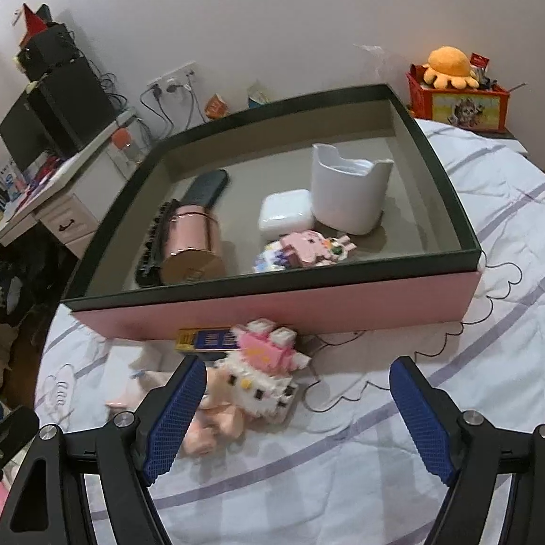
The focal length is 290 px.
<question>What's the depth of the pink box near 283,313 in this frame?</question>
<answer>Relative to the camera, the pink box near 283,313 sits at a depth of 15.4 cm.</answer>
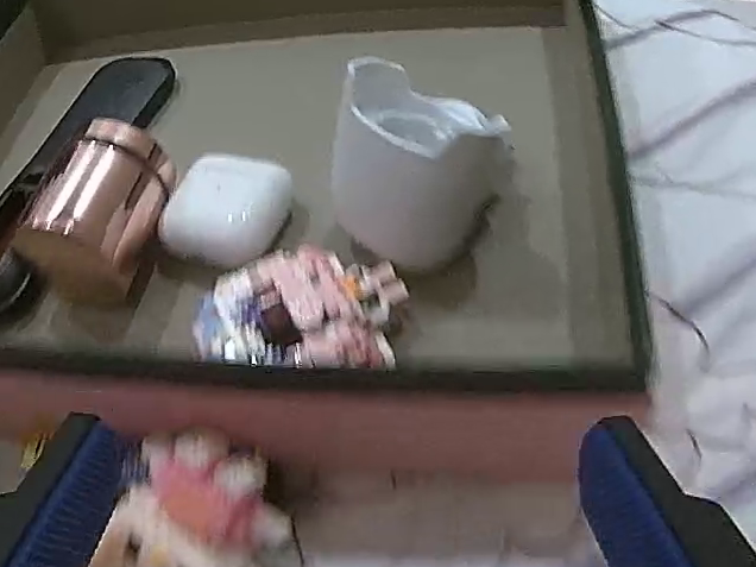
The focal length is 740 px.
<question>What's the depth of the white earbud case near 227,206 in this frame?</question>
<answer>Relative to the camera, the white earbud case near 227,206 sits at a depth of 24.9 cm.</answer>
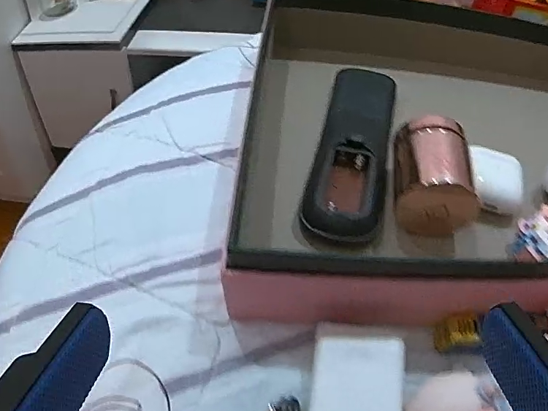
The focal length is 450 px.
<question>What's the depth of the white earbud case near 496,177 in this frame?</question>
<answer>Relative to the camera, the white earbud case near 496,177 sits at a depth of 25.0 cm.</answer>
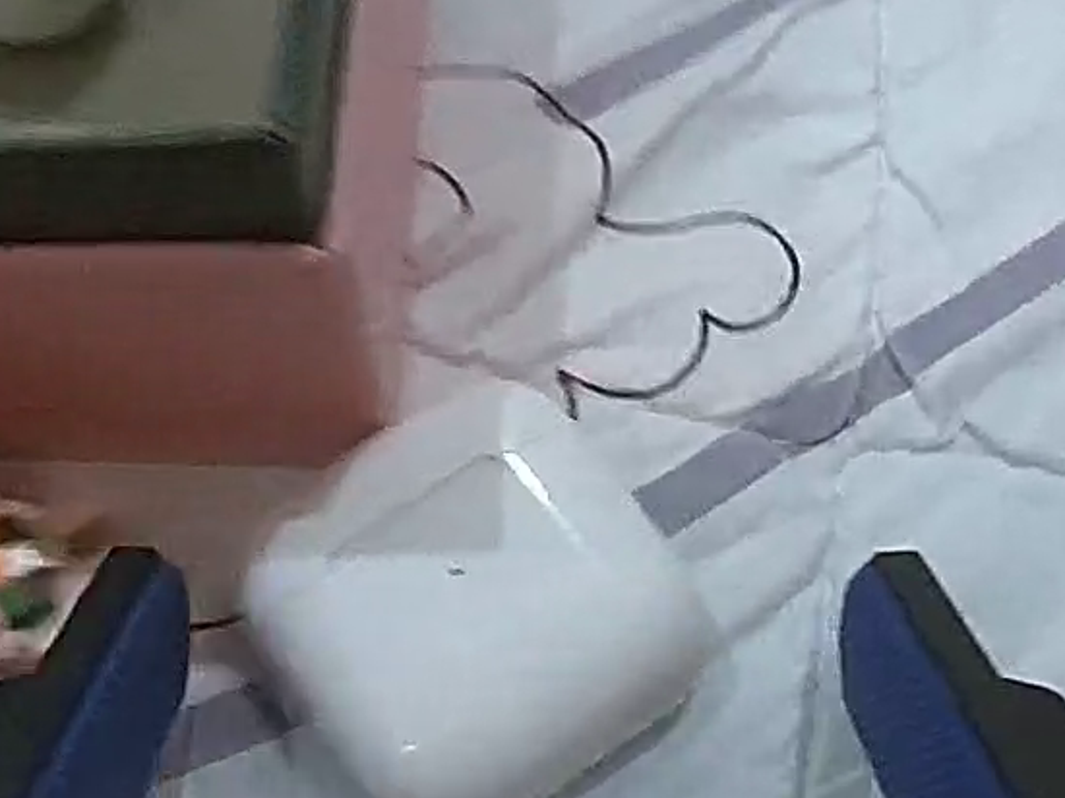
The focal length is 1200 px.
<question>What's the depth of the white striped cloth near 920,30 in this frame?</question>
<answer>Relative to the camera, the white striped cloth near 920,30 sits at a depth of 17.7 cm.</answer>
